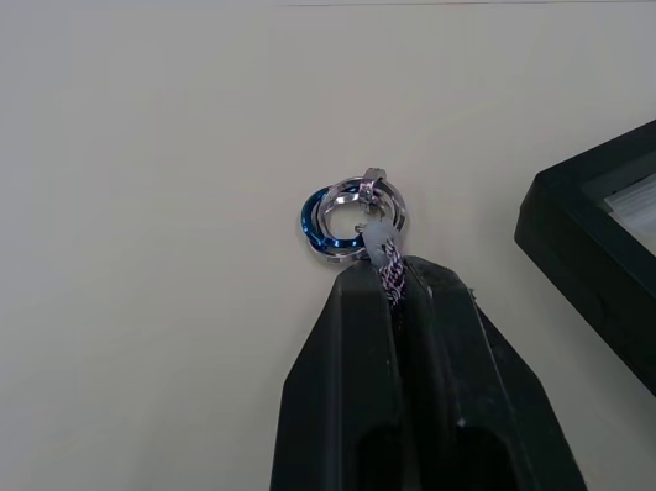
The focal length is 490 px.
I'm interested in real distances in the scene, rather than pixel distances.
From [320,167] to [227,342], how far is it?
0.047m

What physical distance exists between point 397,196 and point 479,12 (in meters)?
0.085

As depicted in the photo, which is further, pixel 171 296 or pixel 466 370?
pixel 171 296

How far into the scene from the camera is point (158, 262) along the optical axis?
0.106 meters

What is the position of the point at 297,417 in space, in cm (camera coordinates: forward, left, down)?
(6.2, 0.4, 2.2)

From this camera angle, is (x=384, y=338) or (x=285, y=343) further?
(x=285, y=343)

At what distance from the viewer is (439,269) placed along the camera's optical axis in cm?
8.7

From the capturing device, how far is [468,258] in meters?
0.098

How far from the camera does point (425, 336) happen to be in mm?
70

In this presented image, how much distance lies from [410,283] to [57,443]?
0.067m

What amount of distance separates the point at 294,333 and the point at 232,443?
0.071ft

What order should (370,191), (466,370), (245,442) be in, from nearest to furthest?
1. (466,370)
2. (245,442)
3. (370,191)

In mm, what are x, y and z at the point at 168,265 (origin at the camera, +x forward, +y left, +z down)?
(106, 34, 4)

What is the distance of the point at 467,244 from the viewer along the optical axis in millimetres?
100

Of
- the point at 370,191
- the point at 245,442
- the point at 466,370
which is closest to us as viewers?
the point at 466,370

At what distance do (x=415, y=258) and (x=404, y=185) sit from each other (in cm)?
2.2

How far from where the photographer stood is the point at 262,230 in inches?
4.28

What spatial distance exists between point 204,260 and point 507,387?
2.64 inches

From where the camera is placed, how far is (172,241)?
0.359 ft

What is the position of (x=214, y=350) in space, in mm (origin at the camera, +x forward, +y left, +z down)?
(94, 21, 20)

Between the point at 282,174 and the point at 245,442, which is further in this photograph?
the point at 282,174

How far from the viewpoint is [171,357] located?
0.308 feet

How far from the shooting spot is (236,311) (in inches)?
3.86
